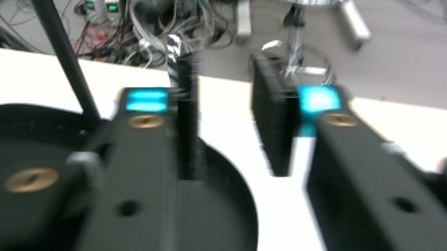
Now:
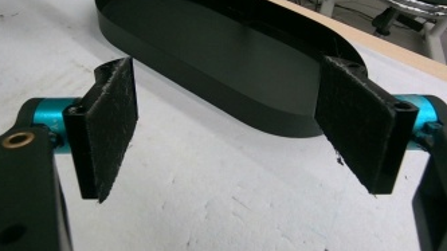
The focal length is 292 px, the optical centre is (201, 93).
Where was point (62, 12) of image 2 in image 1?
out of view
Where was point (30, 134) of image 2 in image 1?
on the gripper
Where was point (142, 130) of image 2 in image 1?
out of view
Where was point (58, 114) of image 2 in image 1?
on the gripper
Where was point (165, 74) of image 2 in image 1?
out of view
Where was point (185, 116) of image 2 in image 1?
out of view
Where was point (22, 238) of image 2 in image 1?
on the gripper
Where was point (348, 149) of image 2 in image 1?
on the gripper
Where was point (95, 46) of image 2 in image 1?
out of view
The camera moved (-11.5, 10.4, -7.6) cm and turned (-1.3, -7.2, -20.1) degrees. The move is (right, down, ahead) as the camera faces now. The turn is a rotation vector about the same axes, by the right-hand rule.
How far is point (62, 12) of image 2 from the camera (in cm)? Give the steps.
Match in image 1: out of view, so can't triangulate
Depth by eye ≈ 32.7 cm
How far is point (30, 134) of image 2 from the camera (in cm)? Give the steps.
Match in image 1: it moves with the camera, so can't triangulate
Depth by eye ≈ 7.2 cm
